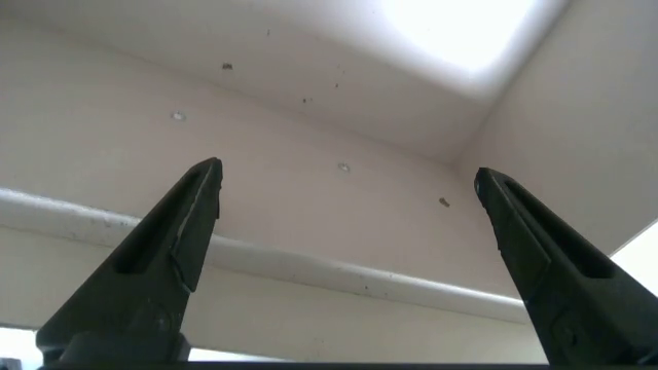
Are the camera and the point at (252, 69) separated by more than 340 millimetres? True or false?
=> false
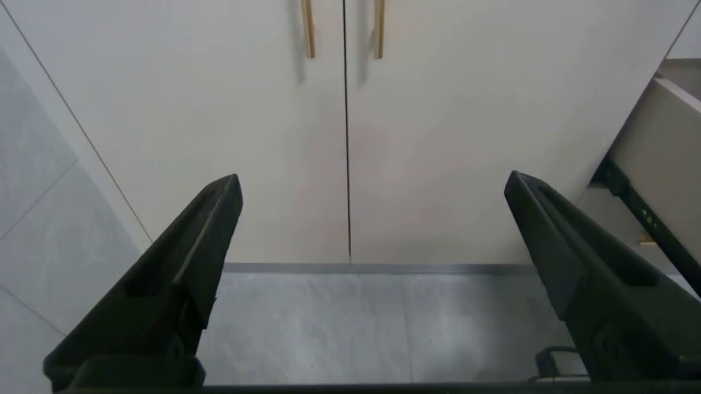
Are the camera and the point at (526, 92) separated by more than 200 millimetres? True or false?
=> true
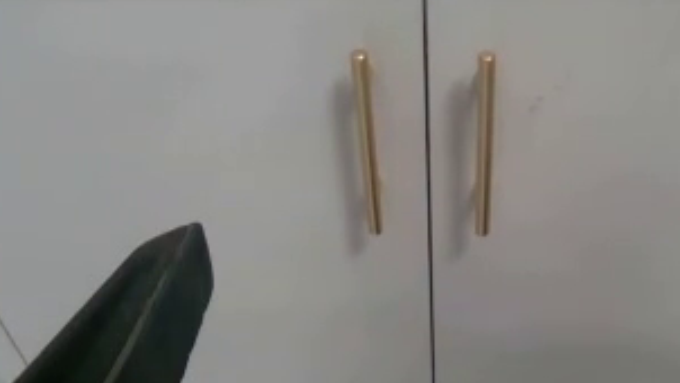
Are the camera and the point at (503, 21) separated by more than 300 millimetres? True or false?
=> true
